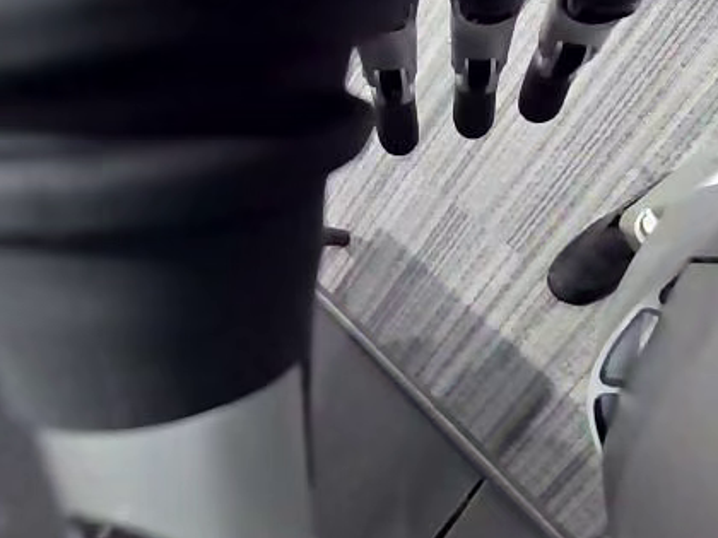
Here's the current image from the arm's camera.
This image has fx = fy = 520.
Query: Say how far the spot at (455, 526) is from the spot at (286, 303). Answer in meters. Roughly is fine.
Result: About 0.31m, straight-line.
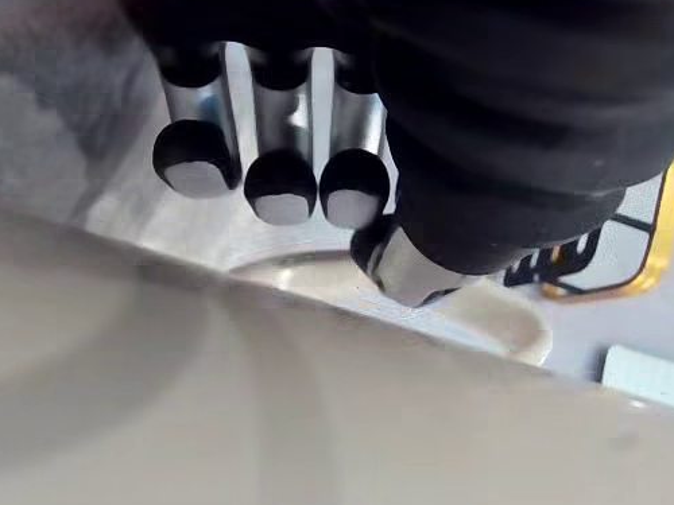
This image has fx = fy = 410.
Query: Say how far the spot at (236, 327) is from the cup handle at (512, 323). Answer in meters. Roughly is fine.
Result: About 0.10m, straight-line.
